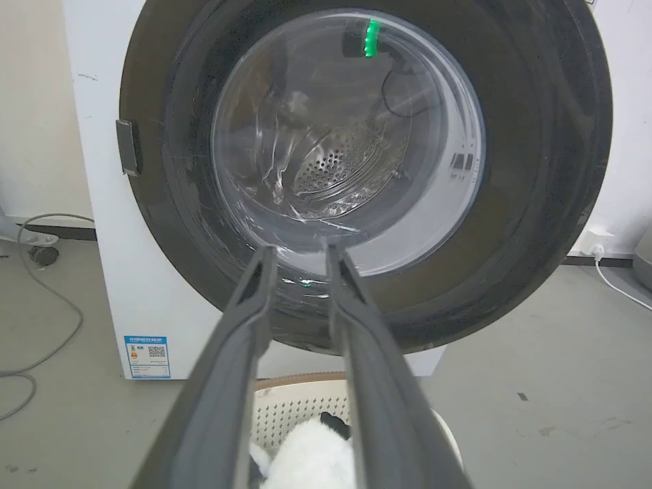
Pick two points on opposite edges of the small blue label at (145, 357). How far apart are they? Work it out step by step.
Actual span: about 6.9 cm
Opposite edges: (128, 357), (168, 357)
Span in the image = 168 - 128 = 40 px
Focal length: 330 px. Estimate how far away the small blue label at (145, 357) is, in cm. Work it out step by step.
Distance = focal length * actual span / span in the image = 330 * 6.9 / 40 = 56.9 cm
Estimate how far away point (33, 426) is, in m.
0.545
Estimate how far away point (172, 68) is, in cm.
35.3
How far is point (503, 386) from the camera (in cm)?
75.3
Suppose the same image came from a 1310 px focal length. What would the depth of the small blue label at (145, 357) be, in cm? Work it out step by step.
Distance = focal length * actual span / span in the image = 1310 * 6.9 / 40 = 226.0 cm
